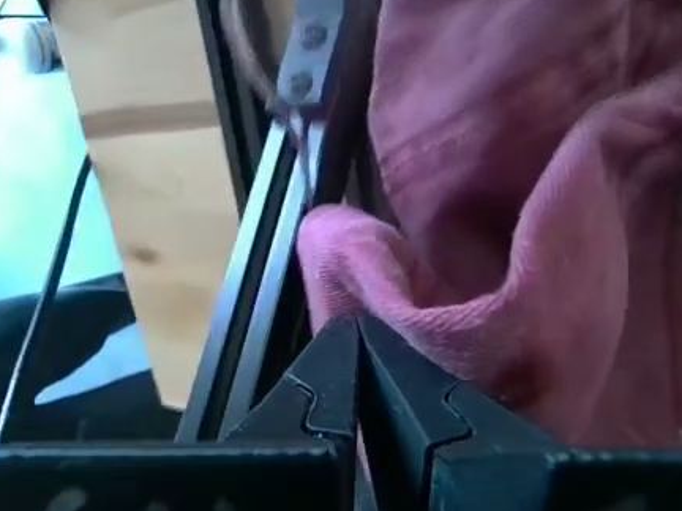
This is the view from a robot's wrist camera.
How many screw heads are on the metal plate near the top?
There are two screw heads on the plate.

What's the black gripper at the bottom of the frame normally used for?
It's used for grasping and holding objects.

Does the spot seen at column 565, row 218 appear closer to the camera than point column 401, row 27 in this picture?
yes

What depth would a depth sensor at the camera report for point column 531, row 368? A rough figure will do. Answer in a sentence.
I'd say 100 millimetres.

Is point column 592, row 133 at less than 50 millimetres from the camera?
no

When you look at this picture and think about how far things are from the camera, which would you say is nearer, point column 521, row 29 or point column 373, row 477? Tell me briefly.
Closer: point column 373, row 477

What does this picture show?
A close-up of dark gripper jaws right by a bunched pink cloth, with a metal rail and a light wooden board to the left.

